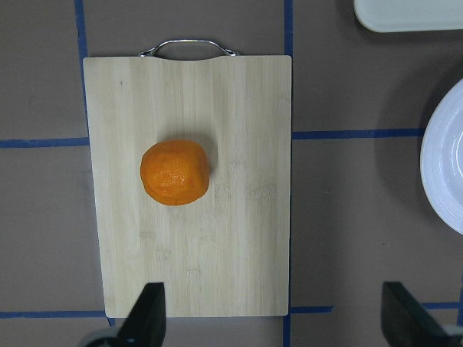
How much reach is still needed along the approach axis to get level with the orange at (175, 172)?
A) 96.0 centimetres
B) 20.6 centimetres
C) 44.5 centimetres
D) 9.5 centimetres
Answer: B
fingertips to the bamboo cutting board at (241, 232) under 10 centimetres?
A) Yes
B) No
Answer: B
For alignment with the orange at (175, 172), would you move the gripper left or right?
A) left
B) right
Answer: A
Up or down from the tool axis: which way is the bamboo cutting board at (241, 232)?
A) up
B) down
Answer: B
